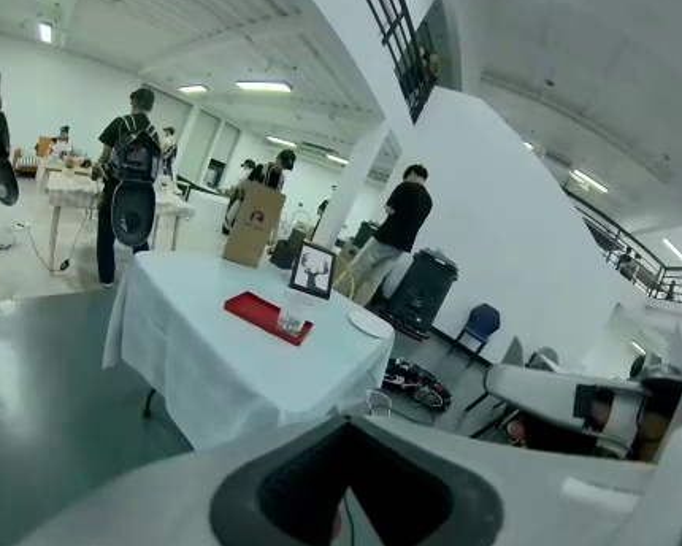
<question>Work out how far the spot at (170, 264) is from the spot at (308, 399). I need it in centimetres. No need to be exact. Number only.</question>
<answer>51</answer>
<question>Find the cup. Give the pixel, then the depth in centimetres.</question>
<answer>(292, 313), 48 centimetres</answer>
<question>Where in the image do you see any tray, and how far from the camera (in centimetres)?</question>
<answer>(260, 310), 55 centimetres</answer>
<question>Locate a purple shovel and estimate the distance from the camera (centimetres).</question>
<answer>Not in the image</answer>
